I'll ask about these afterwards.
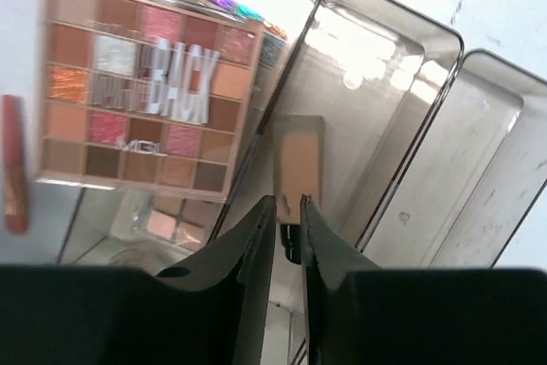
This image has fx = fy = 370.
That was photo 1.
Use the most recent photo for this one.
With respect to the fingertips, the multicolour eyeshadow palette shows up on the left side of the frame.
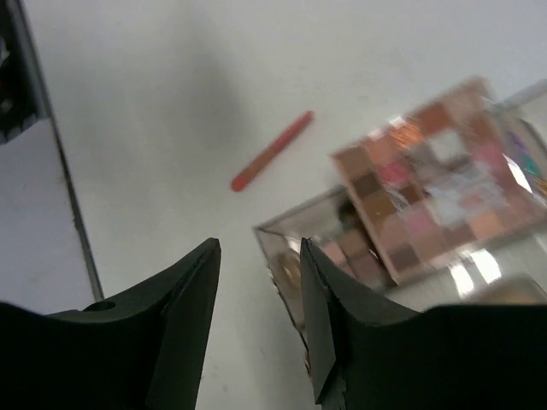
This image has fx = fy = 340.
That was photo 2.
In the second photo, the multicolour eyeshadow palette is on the right.
